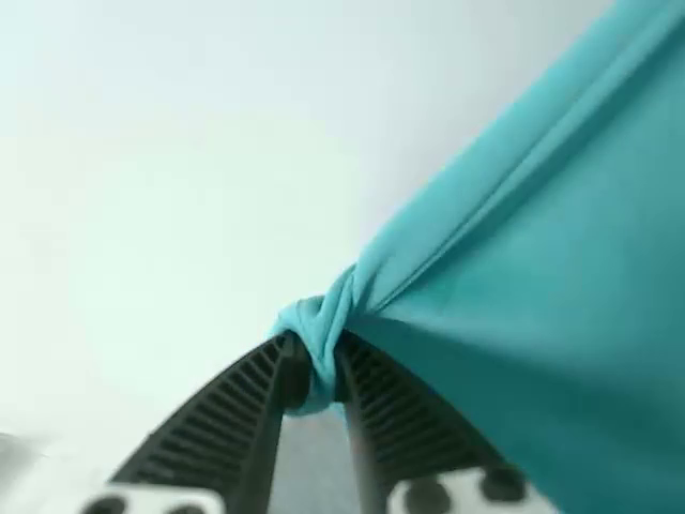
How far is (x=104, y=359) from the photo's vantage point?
1.649 ft

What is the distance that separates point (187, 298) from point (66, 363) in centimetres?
13.8

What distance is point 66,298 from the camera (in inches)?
18.40

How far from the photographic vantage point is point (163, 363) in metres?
0.528

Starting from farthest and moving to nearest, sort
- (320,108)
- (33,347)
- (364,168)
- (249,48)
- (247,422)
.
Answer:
1. (33,347)
2. (364,168)
3. (320,108)
4. (249,48)
5. (247,422)

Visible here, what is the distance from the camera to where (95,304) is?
477 mm

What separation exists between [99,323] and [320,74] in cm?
32.8

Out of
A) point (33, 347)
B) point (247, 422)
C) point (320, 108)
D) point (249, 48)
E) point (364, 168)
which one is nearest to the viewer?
point (247, 422)

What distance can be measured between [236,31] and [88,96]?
0.124m

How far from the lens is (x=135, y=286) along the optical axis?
478 mm

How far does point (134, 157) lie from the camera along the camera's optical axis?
411 mm

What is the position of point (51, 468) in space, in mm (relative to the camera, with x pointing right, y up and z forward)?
(-315, -229, 526)

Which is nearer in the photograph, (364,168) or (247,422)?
(247,422)

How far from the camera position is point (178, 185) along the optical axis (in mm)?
434

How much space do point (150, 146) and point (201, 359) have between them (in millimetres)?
248

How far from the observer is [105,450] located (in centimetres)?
54.3

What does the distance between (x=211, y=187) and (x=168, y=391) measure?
9.87 inches

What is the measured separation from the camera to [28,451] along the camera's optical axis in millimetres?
519

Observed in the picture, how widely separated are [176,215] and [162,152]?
0.219 feet

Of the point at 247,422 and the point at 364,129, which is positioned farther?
the point at 364,129

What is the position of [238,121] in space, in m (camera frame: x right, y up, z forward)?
(-0.083, 0.110, 0.389)

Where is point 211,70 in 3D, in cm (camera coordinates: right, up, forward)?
(-9.4, 13.7, 35.3)
